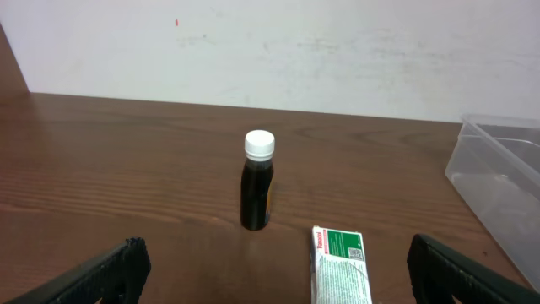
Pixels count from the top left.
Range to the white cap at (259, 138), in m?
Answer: 0.272
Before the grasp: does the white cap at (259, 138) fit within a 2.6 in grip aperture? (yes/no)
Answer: Yes
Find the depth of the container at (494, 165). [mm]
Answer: 338
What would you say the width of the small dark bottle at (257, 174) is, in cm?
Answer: 3.1
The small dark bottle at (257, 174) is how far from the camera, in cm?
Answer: 28.1
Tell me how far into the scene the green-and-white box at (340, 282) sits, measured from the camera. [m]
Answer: 0.234
